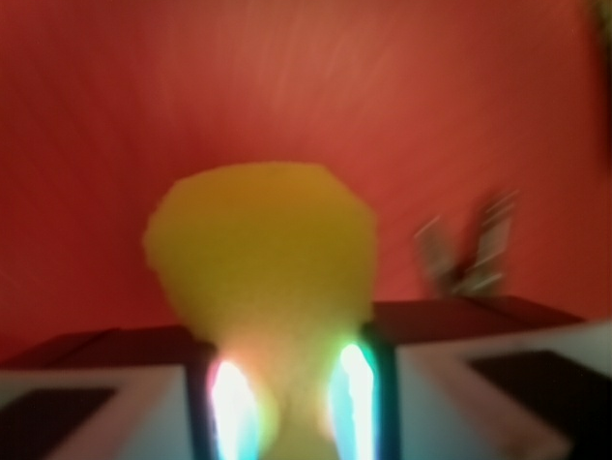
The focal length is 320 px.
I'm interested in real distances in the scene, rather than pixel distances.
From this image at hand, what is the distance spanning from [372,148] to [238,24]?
0.06 metres

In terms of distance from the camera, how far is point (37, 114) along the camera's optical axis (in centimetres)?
8.5

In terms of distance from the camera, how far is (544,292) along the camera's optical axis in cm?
14.3

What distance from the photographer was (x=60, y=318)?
0.10m

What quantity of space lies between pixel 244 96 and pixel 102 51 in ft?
0.14

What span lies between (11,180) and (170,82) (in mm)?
60

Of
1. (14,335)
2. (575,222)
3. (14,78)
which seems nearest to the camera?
(14,78)

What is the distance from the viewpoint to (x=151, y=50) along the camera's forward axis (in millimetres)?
86

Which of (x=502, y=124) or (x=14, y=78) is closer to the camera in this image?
(x=14, y=78)

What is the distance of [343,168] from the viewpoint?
0.11 metres

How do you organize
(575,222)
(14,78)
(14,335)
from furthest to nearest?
(575,222) > (14,335) > (14,78)

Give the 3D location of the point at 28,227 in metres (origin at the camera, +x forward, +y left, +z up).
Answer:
(0.094, 0.090, 0.001)

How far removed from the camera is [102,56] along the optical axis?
0.09 meters

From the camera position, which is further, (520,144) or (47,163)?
(520,144)

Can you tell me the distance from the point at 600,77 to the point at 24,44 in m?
0.21

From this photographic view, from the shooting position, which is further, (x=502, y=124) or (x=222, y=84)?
(x=502, y=124)

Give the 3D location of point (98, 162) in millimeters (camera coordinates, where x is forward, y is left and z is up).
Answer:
(92, 64, 21)

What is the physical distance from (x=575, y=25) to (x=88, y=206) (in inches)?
7.38

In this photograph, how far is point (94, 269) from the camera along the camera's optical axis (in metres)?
0.10

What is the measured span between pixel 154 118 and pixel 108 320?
0.234 ft

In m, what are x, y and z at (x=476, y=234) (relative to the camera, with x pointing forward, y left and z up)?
(0.125, -0.066, -0.002)

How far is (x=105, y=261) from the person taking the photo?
10.1 cm

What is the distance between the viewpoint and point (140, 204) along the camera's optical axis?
99mm
